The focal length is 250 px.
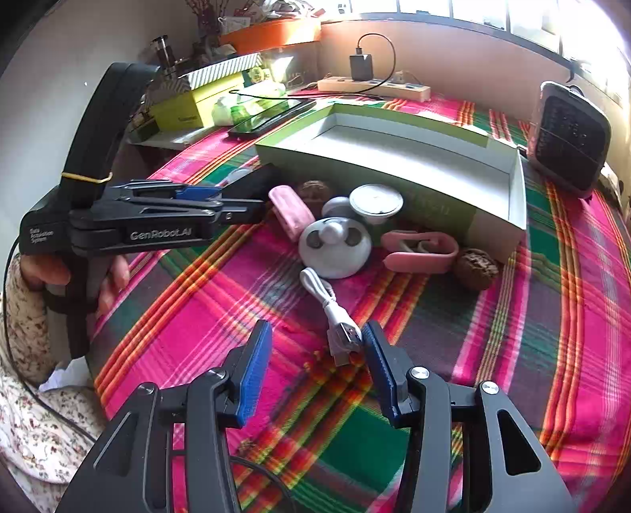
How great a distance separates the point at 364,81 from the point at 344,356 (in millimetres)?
550

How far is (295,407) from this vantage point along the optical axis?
0.11m

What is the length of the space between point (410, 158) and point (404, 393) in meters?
0.23

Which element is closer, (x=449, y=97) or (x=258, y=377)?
(x=258, y=377)

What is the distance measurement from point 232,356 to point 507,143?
432 millimetres

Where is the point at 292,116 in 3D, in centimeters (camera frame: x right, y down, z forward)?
(-3.8, -23.3, 36.0)

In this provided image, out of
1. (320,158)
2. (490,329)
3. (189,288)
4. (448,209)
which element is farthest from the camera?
(320,158)

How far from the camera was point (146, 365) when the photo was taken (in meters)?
0.13

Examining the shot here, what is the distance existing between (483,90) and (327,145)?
0.47 metres

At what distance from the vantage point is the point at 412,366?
0.258 ft

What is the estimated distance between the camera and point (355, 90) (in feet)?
1.46

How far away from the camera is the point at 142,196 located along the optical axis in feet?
0.50

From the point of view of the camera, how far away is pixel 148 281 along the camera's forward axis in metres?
0.17

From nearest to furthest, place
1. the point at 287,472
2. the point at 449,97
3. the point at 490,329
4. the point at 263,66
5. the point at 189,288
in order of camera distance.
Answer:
the point at 287,472 → the point at 490,329 → the point at 189,288 → the point at 449,97 → the point at 263,66

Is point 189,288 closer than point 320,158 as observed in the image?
Yes

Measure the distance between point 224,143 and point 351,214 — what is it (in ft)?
0.94

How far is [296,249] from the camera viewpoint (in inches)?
6.82

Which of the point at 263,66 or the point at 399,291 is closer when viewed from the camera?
the point at 399,291

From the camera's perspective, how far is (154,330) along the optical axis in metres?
0.14

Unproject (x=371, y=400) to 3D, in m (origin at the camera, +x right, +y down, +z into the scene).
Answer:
(0.027, 0.070, 0.104)

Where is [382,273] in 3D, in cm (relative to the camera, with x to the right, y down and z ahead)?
(4.2, 1.1, 15.1)

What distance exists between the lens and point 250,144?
0.32 metres

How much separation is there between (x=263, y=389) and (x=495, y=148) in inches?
11.87
